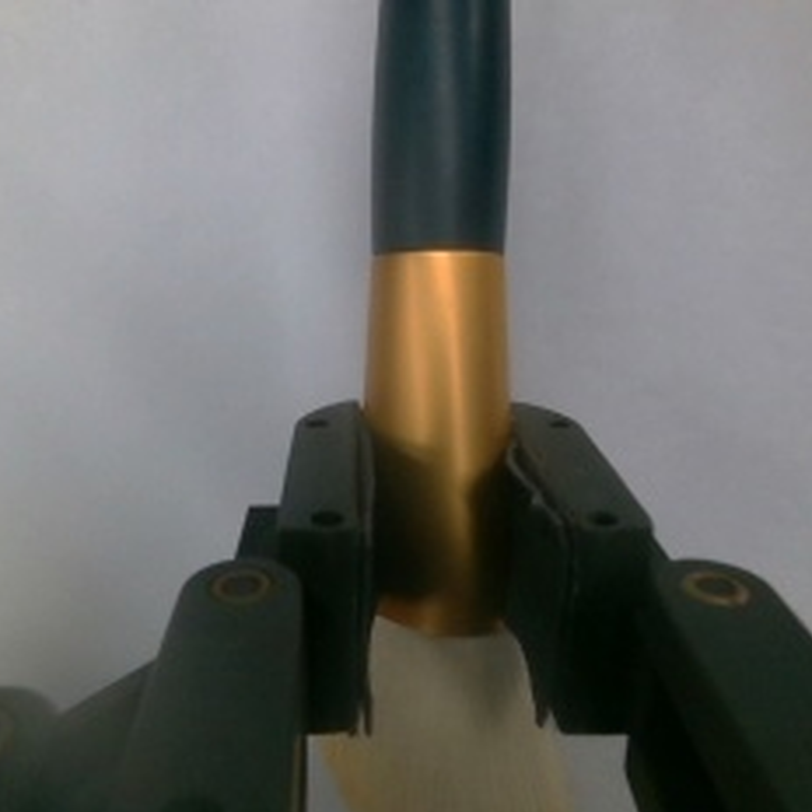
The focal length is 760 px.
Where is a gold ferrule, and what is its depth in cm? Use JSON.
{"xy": [439, 418], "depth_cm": 7.9}
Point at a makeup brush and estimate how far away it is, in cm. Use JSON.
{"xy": [453, 768], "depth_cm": 8.0}
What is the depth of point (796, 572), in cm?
12.2
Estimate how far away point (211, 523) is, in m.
0.135
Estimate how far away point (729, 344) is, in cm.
12.2
